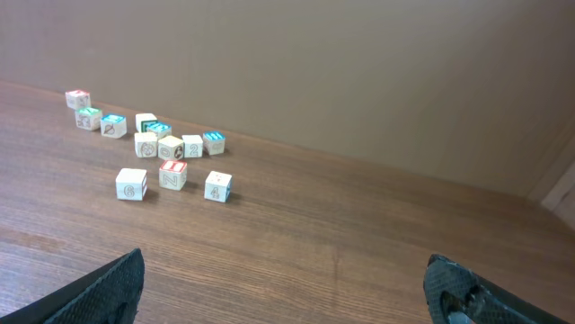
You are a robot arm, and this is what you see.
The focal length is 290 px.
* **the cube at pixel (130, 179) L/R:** Left.
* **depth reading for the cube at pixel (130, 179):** 36 centimetres.
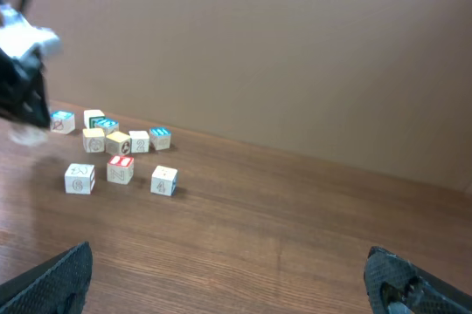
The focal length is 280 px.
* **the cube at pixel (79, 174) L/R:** Left.
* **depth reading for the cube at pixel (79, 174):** 36 centimetres.
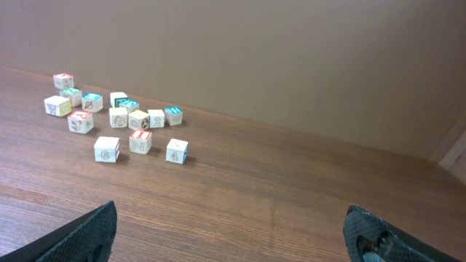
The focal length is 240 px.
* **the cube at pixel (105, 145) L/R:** Left.
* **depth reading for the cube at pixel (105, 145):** 36 centimetres.
